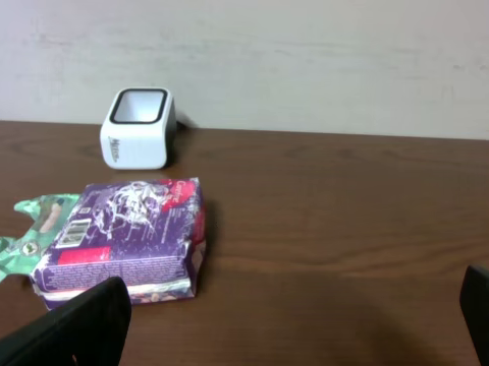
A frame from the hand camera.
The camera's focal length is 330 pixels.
Which side would I find the purple box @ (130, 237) on relative to my fingers, left or right? left
Tell me the along-axis distance from the gripper's tips to the purple box. 6.0in
